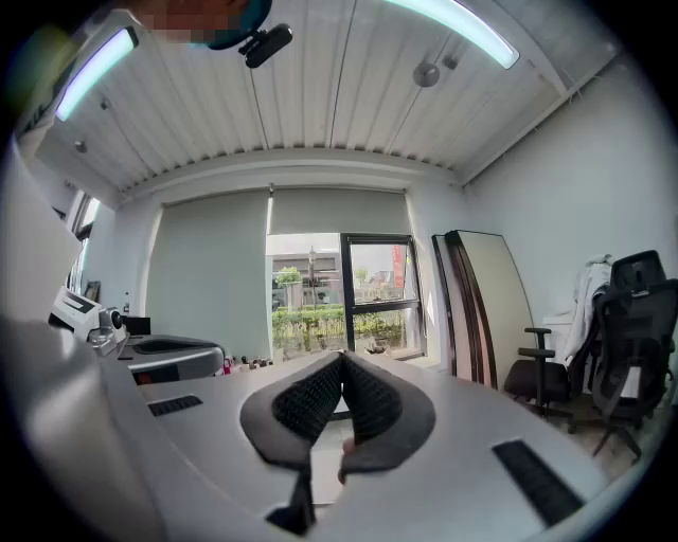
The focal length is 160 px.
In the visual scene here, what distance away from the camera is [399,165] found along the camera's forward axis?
1.746m

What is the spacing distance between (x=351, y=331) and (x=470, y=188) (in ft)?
8.717

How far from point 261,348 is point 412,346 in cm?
175.7

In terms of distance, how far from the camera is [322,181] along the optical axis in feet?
5.818

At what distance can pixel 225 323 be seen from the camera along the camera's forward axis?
1419 mm

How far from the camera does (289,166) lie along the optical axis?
1610 millimetres

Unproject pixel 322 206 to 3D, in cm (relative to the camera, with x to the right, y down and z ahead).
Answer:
(-21.5, -75.7, 181.7)

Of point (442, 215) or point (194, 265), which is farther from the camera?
point (442, 215)

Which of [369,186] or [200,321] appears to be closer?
[200,321]

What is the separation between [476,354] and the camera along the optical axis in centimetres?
116.7

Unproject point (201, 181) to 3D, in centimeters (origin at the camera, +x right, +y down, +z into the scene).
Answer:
(-174.7, -112.5, 148.5)

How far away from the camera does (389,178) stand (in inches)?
70.22

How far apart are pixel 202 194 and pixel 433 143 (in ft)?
9.814

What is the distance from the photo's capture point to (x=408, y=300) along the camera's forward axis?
1.848 m

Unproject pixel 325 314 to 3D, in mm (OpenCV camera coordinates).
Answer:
(-160, 474, 1677)

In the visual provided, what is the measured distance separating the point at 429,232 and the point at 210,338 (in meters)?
2.731

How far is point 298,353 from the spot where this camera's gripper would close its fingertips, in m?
1.734

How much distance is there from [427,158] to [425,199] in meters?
0.624

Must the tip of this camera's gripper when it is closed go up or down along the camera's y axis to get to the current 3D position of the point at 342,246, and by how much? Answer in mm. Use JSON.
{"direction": "up", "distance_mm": 334}

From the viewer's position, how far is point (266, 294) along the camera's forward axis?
1562 mm

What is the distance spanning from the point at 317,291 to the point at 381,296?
2.456 ft

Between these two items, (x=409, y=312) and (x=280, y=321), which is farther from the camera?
(x=409, y=312)

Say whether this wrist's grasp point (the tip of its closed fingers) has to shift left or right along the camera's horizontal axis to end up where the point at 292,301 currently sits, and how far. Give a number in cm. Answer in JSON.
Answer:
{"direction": "left", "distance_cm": 50.0}

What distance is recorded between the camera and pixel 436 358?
1.511 metres

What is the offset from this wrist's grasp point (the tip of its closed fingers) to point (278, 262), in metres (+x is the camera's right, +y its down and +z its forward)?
(-0.676, -0.148, 1.573)
